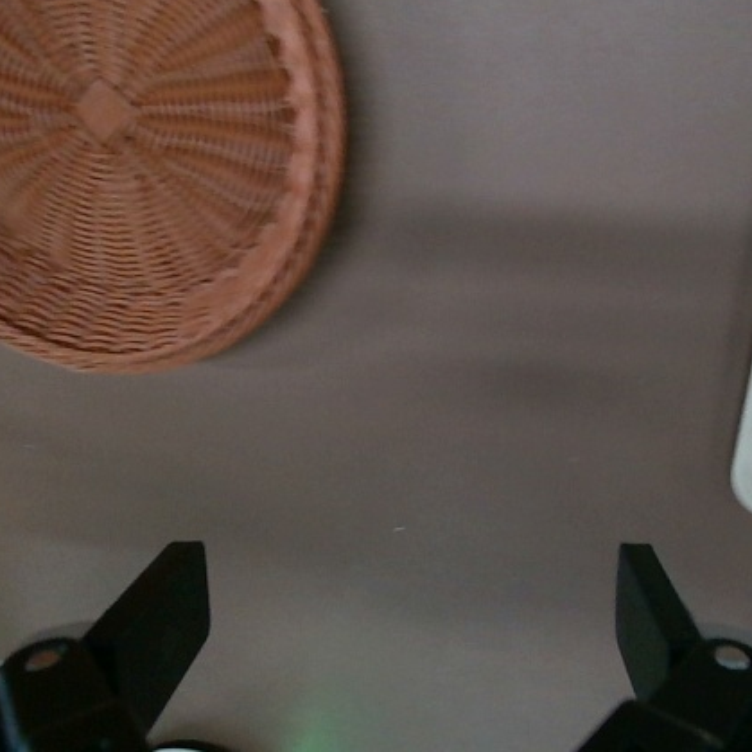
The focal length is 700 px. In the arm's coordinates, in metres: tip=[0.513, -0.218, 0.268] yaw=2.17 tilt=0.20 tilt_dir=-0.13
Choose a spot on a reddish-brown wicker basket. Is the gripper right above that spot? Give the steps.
Reddish-brown wicker basket: at (119, 110)
Where the gripper would land: (504, 280)
Error right in the picture ≈ -0.222 m
Error up in the picture ≈ 0.101 m
Picture right, in the arm's axes = (cos(yaw), sin(yaw)) = (cos(2.17), sin(2.17)) = (-0.564, 0.826)
Picture up, in the arm's axes = (-sin(yaw), cos(yaw)) = (-0.826, -0.564)
Move = error right × picture right + error up × picture up = -0.222 × (-0.564, 0.826) + 0.101 × (-0.826, -0.564) = (0.042, -0.240) m
New position = tip + move = (0.513, -0.218) + (0.042, -0.240) = (0.555, -0.458) m
Distance to move = √(0.042² + (-0.240)²) = 0.244 m
Lined up (within 0.02 m)? 0.244 ≥ 0.02, so no
